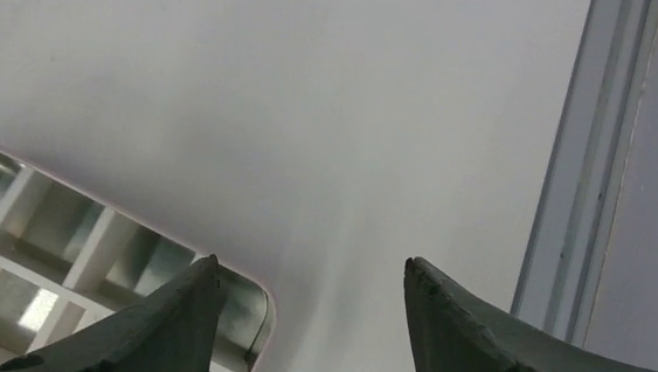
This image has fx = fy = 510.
<question>is point (380, 4) behind point (217, 240) depth-wise
(yes/no)</question>
<answer>Yes</answer>
<question>I want the one farther from the camera, point (544, 288) or point (338, 249).</question>
<answer>Point (544, 288)</answer>
<question>How far does the camera sit from point (503, 135)?</question>
<answer>Around 0.336 m</answer>
<question>What's the camera's distance to point (452, 142)?</question>
<answer>Around 0.326 m</answer>
<question>Compute the depth of point (528, 41) in camera coordinates.</question>
<answer>Around 0.350 m</answer>
